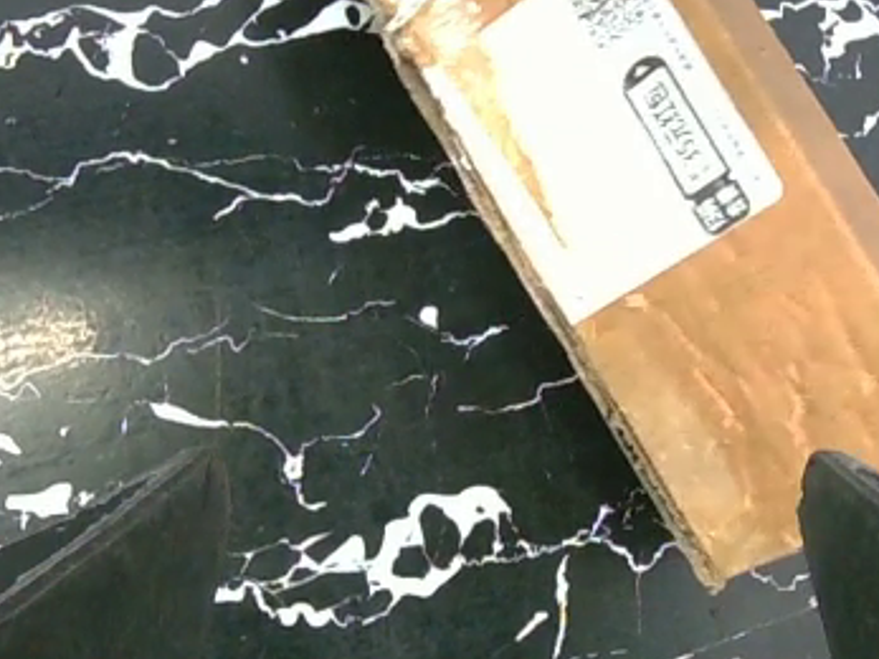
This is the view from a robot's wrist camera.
Determine if the end effector, advanced 12 inches along its pointing direction, would still be short of the small QR code.
a. Yes b. No

b. No

You're trying to reach the white label at (644,155). Move left or right?
a. left b. right

b. right

what is distance of the white label at (644,155) to the camera
a. 18.7 inches b. 9.4 inches

b. 9.4 inches

